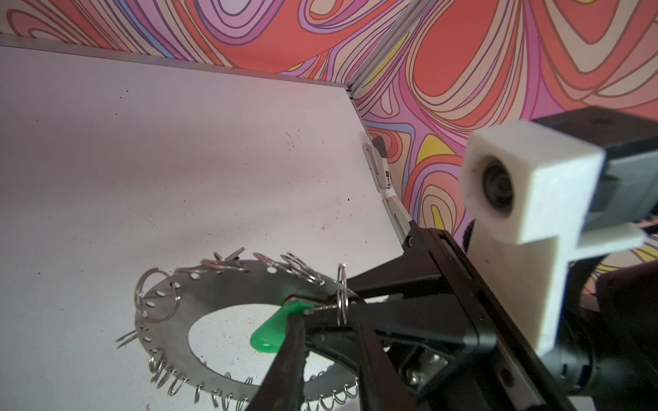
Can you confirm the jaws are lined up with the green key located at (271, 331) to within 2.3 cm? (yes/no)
No

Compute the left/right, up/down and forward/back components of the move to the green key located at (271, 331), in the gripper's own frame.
Left: 3.0 cm, down: 2.2 cm and forward: 1.6 cm

